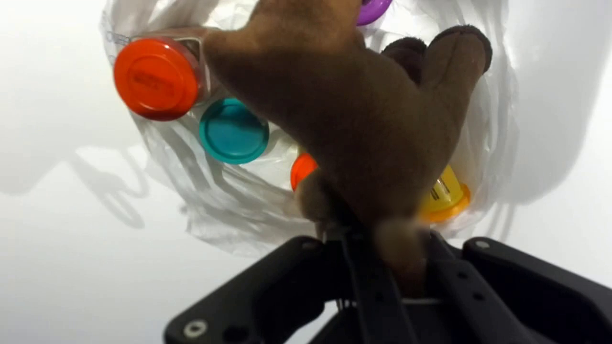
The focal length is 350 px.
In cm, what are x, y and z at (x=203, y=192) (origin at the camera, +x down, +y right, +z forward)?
(1.8, -9.7, 32.9)

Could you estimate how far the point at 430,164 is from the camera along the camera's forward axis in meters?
0.127

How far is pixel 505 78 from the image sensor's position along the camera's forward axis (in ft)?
0.823

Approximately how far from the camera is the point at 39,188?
334 millimetres

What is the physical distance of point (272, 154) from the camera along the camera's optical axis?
316 millimetres

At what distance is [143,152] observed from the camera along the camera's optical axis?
0.323 metres

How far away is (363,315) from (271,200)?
0.255 meters

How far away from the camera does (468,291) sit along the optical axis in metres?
0.091

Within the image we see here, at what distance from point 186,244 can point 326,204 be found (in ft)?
0.912

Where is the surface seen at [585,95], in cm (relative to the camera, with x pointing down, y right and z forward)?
(-7.2, 25.2, 31.8)

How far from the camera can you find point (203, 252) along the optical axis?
38.0 centimetres

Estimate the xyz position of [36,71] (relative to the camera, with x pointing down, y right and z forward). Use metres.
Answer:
(-0.083, -0.219, 0.284)

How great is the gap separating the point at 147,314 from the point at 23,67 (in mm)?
293

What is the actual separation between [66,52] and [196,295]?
280mm

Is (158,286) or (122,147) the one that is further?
(158,286)

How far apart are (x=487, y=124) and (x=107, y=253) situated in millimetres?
387

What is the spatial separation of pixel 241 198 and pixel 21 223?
0.225 m

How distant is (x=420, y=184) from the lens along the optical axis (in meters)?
0.127

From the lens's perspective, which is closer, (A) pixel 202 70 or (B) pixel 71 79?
(A) pixel 202 70

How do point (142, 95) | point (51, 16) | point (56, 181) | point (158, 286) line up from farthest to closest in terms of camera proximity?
point (158, 286) → point (56, 181) → point (51, 16) → point (142, 95)

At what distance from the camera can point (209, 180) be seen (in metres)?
0.321

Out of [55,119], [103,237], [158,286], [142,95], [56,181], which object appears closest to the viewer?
[142,95]

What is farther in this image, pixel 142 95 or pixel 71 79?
pixel 71 79
